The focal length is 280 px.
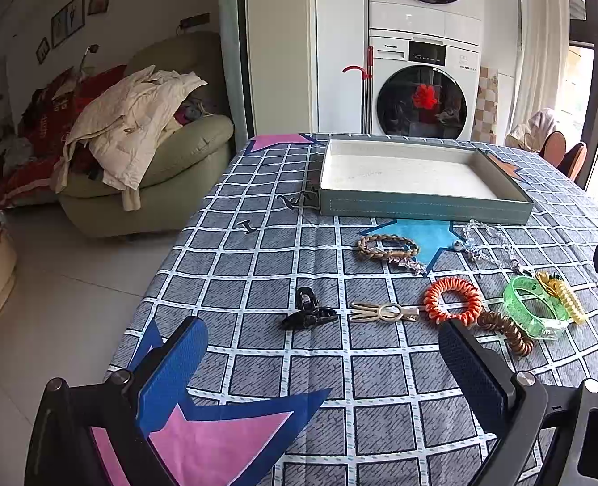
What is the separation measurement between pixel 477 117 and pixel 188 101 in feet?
4.92

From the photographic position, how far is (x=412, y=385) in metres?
0.16

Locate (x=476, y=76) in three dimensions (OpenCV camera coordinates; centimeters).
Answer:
(90.3, -87.3, 101.7)

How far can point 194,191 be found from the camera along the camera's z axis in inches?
39.58

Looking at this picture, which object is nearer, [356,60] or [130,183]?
[130,183]

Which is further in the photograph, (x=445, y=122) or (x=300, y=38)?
(x=445, y=122)

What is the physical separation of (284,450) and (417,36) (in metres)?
1.51

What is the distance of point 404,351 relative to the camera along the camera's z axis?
17.9 cm

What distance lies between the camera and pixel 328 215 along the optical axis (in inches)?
12.73

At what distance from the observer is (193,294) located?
0.24 metres

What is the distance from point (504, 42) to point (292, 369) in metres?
1.87

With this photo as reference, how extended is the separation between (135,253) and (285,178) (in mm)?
1090

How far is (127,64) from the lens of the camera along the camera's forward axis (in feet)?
4.15

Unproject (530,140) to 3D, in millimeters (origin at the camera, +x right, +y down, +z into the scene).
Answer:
(1000, -451, 827)

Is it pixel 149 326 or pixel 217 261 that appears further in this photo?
pixel 217 261

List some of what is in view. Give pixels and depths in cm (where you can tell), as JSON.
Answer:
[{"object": "beige hair clip", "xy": [384, 312], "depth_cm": 20.7}, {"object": "clear bead bracelet", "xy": [489, 242]}, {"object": "green bangle", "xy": [536, 307]}, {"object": "orange coil tie", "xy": [453, 301]}, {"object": "brown coil tie", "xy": [509, 332]}, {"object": "braided bracelet", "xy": [388, 247]}]

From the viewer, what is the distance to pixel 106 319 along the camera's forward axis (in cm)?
88.3

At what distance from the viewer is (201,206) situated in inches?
14.49
